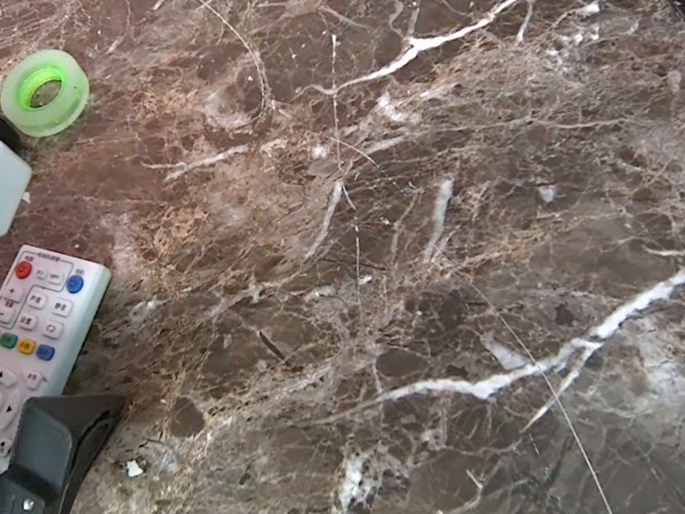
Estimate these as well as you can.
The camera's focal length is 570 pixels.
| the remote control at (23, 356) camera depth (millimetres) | 266 |
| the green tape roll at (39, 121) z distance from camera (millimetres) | 331 |
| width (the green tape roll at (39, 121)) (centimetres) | 5.0 |
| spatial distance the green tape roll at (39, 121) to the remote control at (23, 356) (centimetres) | 13.4 |
